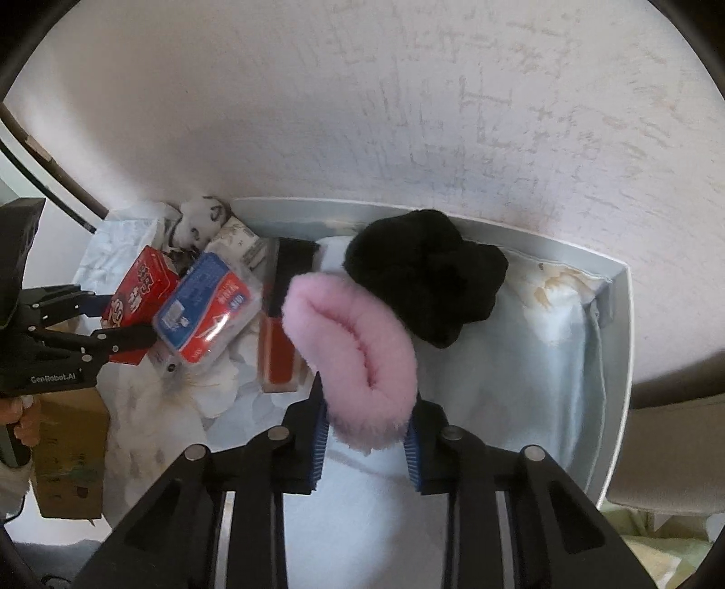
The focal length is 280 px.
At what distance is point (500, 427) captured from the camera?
0.404 ft

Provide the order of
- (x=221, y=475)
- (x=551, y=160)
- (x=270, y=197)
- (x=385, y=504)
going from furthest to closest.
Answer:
(x=270, y=197), (x=385, y=504), (x=551, y=160), (x=221, y=475)

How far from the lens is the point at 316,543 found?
11.9cm

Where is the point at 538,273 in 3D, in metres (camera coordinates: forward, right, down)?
(0.141, 0.104, -0.018)

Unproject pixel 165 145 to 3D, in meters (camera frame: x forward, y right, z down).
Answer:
(0.156, -0.160, -0.129)

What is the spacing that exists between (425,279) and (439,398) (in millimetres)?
64

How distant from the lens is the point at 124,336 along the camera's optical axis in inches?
5.64

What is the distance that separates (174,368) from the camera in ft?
0.625

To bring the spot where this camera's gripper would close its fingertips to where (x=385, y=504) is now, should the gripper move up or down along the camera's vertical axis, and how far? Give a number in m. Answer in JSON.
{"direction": "down", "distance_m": 0.071}

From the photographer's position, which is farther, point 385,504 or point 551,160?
point 385,504

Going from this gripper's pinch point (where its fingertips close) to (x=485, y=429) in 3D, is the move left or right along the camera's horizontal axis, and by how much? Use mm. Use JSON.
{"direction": "right", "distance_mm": 63}

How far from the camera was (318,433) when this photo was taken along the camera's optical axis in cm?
8.0

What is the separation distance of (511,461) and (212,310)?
18.2cm

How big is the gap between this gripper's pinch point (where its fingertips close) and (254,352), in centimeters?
9.1

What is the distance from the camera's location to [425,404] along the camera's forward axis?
0.313ft

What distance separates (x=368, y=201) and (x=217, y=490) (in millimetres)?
159

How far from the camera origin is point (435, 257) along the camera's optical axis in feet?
0.407

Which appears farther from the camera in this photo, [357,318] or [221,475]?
[357,318]

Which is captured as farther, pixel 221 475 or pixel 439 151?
pixel 439 151

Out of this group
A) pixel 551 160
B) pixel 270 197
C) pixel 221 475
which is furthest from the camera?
pixel 270 197

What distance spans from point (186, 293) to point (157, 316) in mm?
29

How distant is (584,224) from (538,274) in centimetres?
4.4

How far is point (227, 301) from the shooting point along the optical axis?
0.170 meters

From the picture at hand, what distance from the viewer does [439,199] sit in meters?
0.137

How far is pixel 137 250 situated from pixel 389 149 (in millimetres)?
376

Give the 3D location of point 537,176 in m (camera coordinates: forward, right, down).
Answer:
(0.098, 0.078, -0.057)

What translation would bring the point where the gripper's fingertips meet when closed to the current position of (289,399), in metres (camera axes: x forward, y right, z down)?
(0.032, -0.046, 0.022)
